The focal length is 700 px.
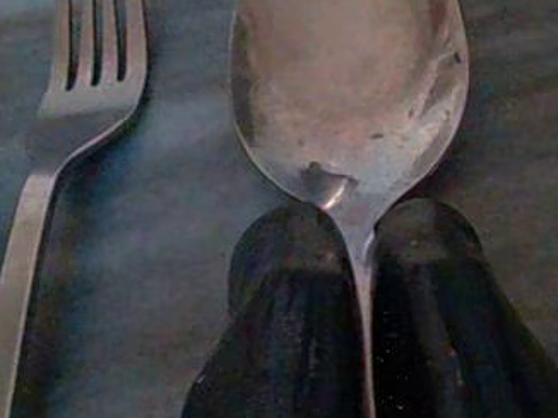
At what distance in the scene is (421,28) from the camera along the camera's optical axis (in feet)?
0.413

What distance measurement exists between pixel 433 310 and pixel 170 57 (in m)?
0.088

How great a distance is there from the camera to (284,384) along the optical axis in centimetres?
6.4

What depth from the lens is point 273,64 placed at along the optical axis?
0.130m

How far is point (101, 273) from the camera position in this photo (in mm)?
115

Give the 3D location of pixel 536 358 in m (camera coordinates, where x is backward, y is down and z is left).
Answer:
(-0.073, 0.016, -0.027)

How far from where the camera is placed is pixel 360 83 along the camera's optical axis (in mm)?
124

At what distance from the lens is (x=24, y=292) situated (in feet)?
0.371

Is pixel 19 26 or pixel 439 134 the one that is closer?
pixel 439 134

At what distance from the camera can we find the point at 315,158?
0.122 metres

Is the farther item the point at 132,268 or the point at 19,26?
the point at 19,26

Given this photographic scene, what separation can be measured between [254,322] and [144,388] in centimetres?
3.5

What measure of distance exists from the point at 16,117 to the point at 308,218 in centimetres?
7.7

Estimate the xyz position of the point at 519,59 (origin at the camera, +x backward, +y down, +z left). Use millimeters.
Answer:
(-118, -26, -42)

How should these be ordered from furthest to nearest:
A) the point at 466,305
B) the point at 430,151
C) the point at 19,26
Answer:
the point at 19,26
the point at 430,151
the point at 466,305

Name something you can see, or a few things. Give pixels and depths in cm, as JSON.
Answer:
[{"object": "spoon", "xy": [348, 31], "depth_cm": 12.7}]

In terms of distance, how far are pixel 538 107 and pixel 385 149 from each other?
0.026 m

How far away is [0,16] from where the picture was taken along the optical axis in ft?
0.554
